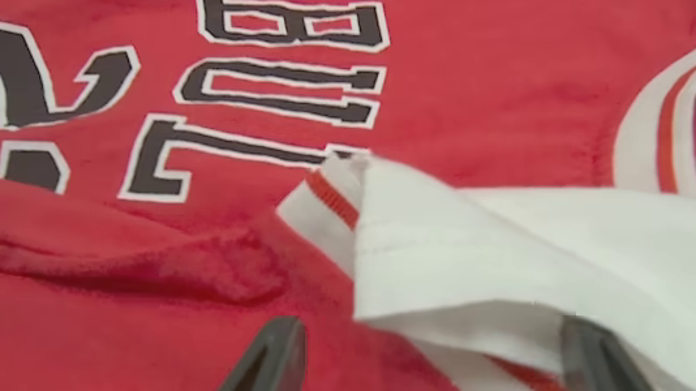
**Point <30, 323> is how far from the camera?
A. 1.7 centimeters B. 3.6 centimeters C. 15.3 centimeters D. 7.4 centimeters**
C

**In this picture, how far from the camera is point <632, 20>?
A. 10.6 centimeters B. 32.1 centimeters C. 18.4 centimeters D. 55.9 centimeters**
C

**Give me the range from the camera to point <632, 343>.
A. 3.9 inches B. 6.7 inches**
A

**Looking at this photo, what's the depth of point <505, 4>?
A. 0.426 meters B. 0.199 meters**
B

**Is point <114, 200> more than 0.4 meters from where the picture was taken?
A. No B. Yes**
A

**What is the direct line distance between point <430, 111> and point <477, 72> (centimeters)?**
2.0 centimeters

